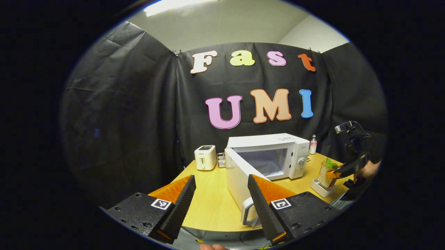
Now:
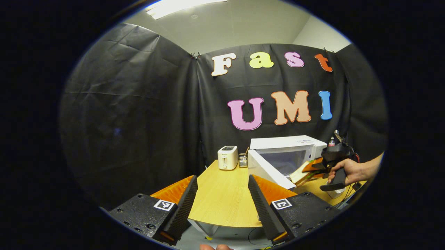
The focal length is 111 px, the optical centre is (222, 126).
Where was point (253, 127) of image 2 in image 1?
[231, 126]
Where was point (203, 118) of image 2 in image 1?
[179, 116]
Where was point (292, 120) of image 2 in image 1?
[271, 118]
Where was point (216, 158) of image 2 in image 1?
[193, 158]
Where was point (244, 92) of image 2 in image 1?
[222, 89]
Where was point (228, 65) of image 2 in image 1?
[208, 62]
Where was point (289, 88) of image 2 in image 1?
[269, 86]
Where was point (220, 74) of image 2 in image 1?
[199, 72]
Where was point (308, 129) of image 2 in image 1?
[288, 127]
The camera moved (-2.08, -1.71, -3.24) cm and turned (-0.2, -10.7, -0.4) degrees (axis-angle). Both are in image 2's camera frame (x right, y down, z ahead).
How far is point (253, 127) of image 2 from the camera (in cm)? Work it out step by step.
Same point in image 1: (231, 126)
Lens distortion: small
Without the rotation = (231, 126) rotated by (0.2, 10.7, 0.4) degrees = (252, 126)
Parallax in x = 252 - 253 = -1 px, too small to triangulate
Estimated depth ≈ 89.2 cm
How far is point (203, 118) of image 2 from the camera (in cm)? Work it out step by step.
Same point in image 1: (179, 116)
Lens distortion: small
Without the rotation = (179, 116) rotated by (0.2, 10.7, 0.4) degrees = (202, 116)
Parallax in y = 116 - 118 = -2 px, too small to triangulate
Estimated depth ≈ 100.6 cm
